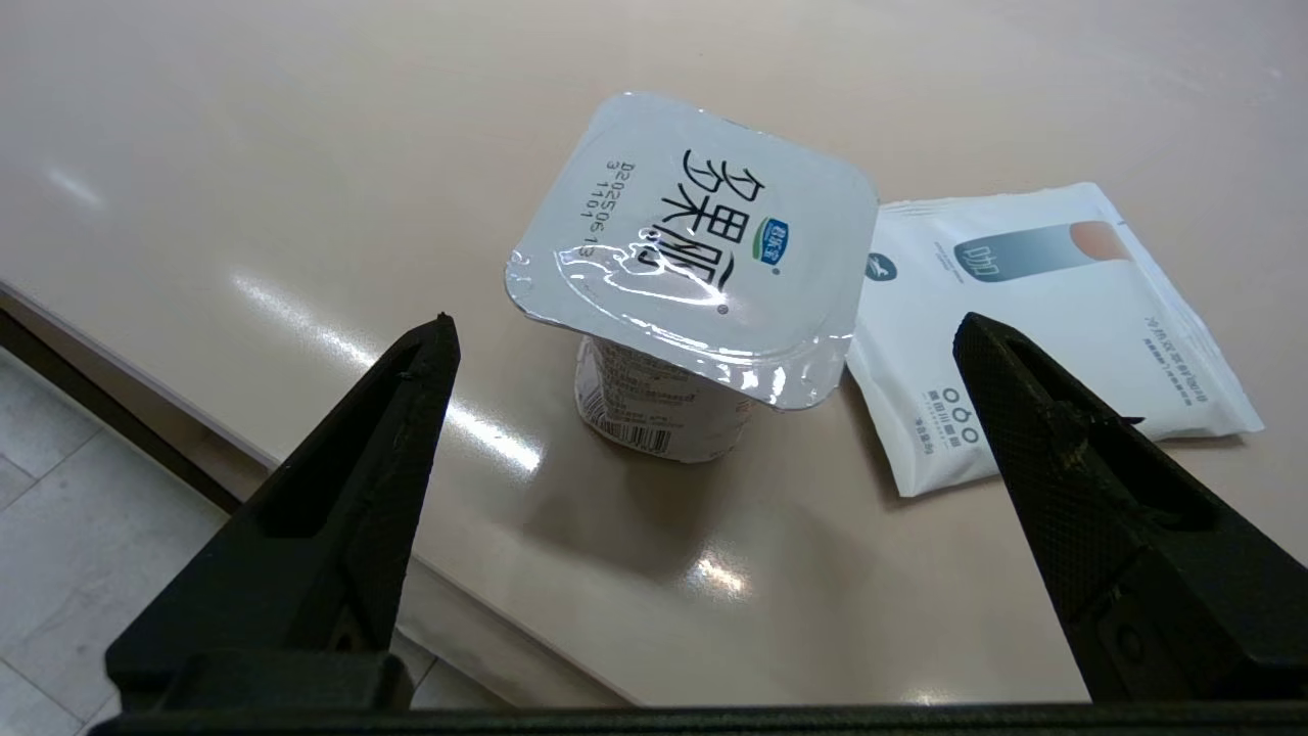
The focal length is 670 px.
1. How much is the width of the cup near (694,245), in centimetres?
The cup near (694,245): about 6 cm.
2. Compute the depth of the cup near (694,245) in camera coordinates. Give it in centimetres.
The camera is 12 cm from the cup near (694,245).
